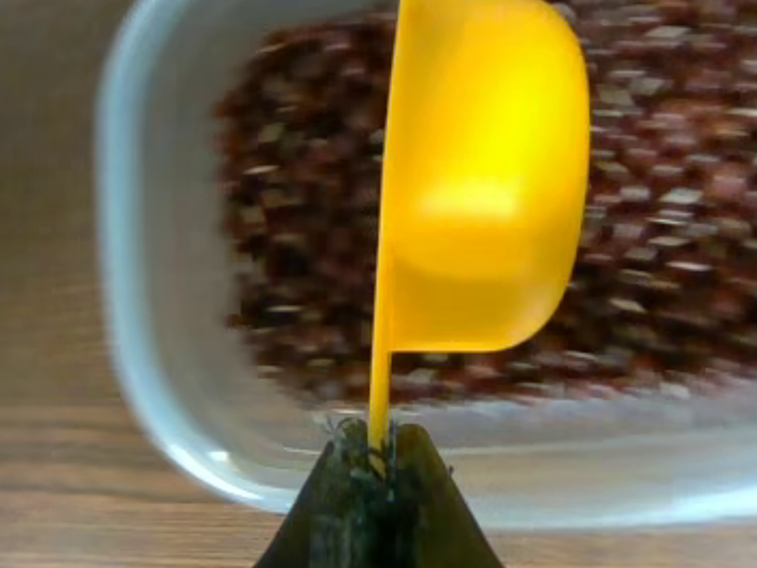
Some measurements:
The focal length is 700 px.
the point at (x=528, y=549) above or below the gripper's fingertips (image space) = below
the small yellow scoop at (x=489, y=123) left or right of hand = right
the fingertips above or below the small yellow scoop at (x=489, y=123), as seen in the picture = below
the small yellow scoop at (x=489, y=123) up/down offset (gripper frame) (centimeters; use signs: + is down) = -3.6
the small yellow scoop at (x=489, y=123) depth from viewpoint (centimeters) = 11.2
